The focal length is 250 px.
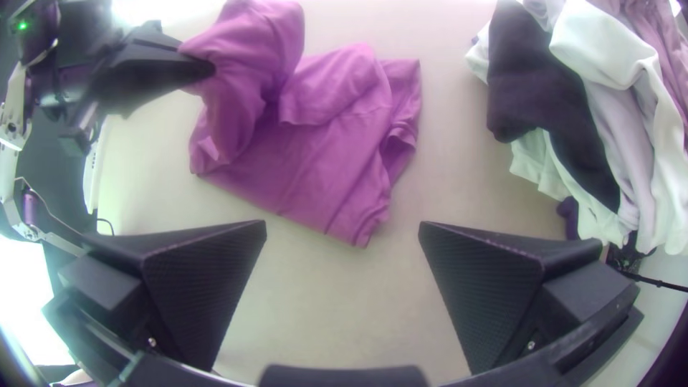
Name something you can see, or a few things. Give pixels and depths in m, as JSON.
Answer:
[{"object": "shirt", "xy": [322, 150], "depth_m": 0.273}]

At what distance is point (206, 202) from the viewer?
13.34 inches

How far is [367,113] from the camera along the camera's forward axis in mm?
265

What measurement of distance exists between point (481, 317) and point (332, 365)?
29.7cm

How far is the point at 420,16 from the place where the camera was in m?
0.29

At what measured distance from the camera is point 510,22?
16.8 centimetres

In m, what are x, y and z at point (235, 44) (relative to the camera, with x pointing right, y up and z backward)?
(-0.081, 0.089, -0.154)

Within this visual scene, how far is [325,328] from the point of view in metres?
0.26

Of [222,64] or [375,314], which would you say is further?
[375,314]

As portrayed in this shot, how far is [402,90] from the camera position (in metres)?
0.27

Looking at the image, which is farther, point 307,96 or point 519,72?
point 307,96

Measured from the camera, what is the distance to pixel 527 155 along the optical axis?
0.669ft

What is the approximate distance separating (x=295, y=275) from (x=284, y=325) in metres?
0.08

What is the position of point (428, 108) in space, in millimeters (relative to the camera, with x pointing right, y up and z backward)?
(97, 65, -271)

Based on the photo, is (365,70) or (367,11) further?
(367,11)

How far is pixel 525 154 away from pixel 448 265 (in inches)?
7.90

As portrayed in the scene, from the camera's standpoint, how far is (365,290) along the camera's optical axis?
255 mm

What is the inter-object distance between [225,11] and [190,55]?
2.26 inches
